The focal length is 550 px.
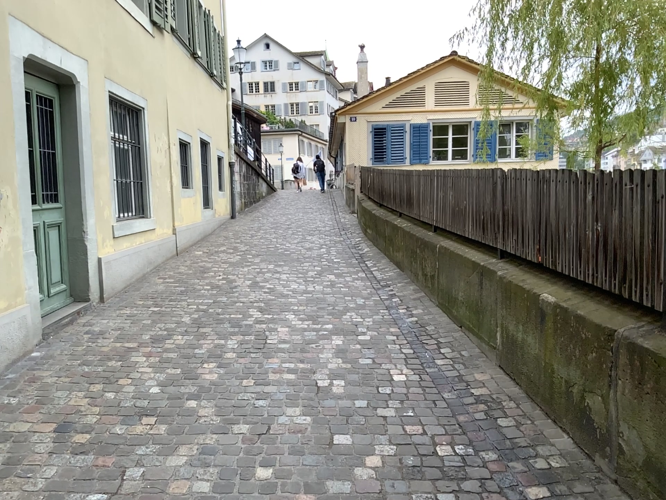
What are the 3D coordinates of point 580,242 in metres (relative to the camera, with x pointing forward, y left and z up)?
(2.85, -1.30, 0.04)

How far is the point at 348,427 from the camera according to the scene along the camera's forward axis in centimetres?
301

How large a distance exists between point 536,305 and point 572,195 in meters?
0.67

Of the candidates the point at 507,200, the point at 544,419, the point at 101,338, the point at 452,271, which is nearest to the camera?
the point at 544,419

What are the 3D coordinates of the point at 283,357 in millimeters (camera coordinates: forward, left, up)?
(4070, 322, -782)

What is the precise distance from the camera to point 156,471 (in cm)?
254

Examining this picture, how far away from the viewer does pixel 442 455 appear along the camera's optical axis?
2.72 metres

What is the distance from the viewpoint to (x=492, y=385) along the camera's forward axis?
3516 mm

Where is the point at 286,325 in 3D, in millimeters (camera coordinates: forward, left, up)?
(4840, 361, -657)

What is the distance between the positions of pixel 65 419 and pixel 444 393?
2195mm

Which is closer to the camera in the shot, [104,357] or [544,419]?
[544,419]

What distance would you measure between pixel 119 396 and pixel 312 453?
1.32 metres

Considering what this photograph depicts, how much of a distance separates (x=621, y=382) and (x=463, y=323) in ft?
7.28

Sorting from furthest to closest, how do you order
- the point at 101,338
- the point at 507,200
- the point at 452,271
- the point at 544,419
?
the point at 452,271 > the point at 101,338 > the point at 507,200 > the point at 544,419

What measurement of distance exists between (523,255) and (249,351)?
81.8 inches

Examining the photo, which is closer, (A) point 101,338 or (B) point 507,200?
(B) point 507,200

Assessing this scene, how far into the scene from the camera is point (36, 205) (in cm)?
447

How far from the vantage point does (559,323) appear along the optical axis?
9.56 ft

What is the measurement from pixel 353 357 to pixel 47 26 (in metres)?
3.86

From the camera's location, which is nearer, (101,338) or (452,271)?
(101,338)

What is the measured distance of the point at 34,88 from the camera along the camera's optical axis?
4555 mm

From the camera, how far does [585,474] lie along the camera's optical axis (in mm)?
2531

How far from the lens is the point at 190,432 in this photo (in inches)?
115
